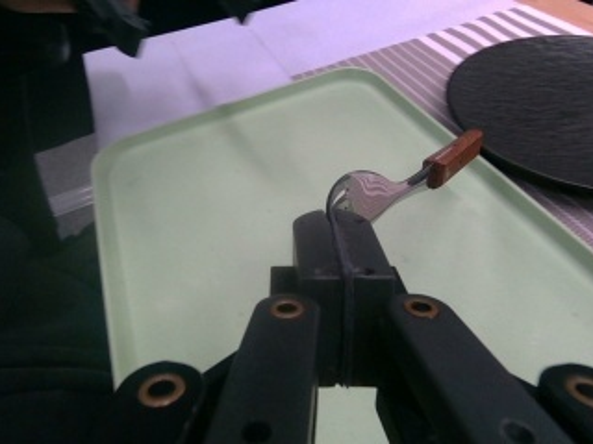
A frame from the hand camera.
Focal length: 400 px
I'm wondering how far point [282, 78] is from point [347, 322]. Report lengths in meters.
Straight line: 0.370 m.
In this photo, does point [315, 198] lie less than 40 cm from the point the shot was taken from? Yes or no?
yes
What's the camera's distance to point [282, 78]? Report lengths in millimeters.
411 mm from the camera.
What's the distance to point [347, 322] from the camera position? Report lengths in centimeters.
Roughly 8.2 cm.
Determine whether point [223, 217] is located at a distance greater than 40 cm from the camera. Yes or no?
no
